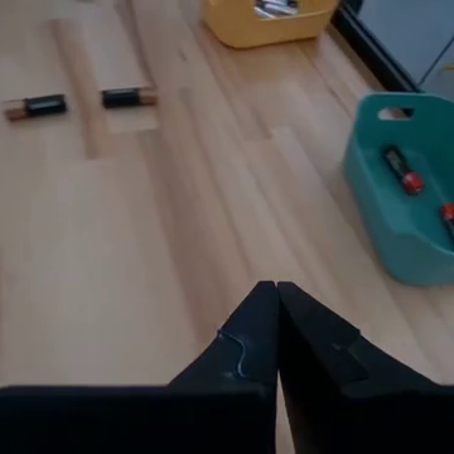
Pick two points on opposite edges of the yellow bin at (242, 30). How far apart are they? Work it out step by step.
True size ≈ 13.8 cm
Opposite edges: (206, 23), (328, 23)
Size in the image = 328 - 206 = 122 px
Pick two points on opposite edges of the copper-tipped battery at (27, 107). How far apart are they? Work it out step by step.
True size ≈ 4.7 cm
Opposite edges: (4, 111), (65, 102)
Size in the image = sqrt((65 - 4)^2 + (111 - 102)^2) = 62 px
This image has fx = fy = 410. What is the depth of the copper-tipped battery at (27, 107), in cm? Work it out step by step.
Depth = focal length * true size / size in the image = 410 * 4.7 / 62 = 31.1 cm
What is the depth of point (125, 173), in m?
0.32
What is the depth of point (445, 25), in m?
2.40
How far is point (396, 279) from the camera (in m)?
0.30
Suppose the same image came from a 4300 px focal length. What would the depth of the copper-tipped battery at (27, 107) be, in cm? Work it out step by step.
Depth = focal length * true size / size in the image = 4300 * 4.7 / 62 = 326.0 cm
